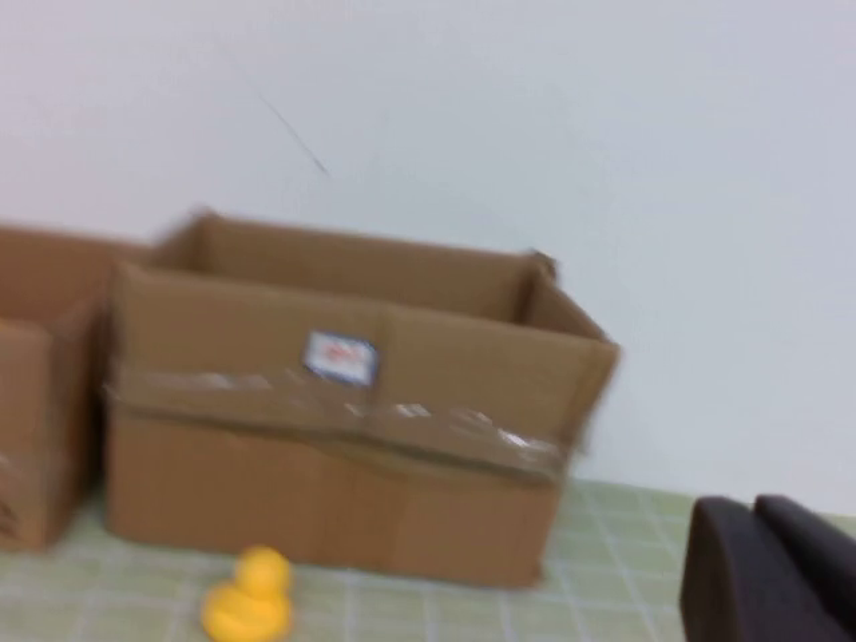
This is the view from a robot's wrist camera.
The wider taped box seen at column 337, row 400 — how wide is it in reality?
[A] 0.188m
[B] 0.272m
[B] 0.272m
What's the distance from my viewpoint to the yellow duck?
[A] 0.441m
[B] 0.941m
[A] 0.441m
